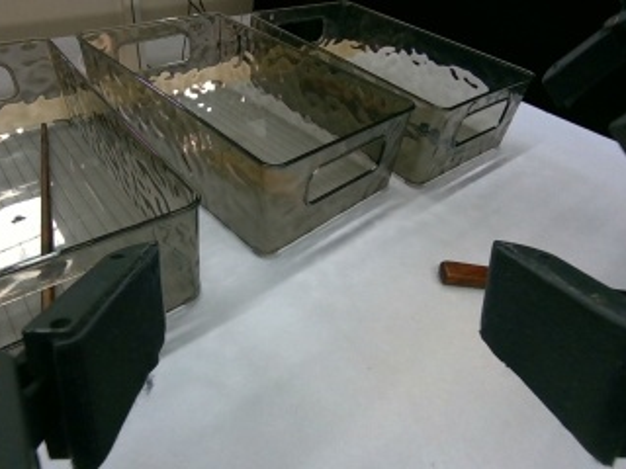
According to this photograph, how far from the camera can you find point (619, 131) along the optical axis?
0.688 ft

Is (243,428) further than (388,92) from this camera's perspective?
No

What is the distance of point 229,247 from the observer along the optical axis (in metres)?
0.298

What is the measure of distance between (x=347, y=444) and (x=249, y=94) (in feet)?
1.242

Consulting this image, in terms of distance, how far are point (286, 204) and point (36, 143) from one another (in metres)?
0.247

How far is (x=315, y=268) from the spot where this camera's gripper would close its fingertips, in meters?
0.181

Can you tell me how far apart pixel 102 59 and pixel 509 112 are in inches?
14.82

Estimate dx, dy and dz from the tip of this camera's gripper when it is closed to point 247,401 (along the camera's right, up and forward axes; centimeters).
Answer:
(-3.8, -8.0, 10.3)

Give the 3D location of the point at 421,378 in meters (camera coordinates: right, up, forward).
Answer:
(0.060, -0.081, 0.240)

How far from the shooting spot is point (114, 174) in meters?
0.326

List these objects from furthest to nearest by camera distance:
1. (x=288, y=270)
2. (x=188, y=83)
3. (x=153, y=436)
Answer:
(x=188, y=83), (x=288, y=270), (x=153, y=436)

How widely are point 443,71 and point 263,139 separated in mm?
224

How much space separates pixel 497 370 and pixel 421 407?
57 mm

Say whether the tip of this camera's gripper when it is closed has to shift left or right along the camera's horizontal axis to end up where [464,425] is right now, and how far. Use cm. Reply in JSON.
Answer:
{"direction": "right", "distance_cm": 7.4}

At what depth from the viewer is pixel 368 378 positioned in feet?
0.775

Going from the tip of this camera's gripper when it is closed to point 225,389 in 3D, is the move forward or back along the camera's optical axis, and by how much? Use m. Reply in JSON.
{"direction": "forward", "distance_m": 0.106}

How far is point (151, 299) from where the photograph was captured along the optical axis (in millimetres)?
87

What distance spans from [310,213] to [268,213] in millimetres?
43

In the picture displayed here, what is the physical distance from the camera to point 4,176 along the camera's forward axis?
31.8 centimetres

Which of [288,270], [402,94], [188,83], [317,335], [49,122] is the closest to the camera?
[317,335]

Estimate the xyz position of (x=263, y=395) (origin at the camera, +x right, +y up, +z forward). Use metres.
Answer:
(-0.026, -0.084, 0.220)

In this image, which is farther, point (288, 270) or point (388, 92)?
point (388, 92)

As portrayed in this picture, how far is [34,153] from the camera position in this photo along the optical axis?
345 mm

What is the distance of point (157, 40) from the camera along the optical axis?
1.358 ft

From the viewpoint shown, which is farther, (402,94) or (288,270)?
(402,94)

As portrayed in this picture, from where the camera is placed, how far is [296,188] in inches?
10.57

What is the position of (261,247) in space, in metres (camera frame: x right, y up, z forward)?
(-0.036, -0.009, 0.287)
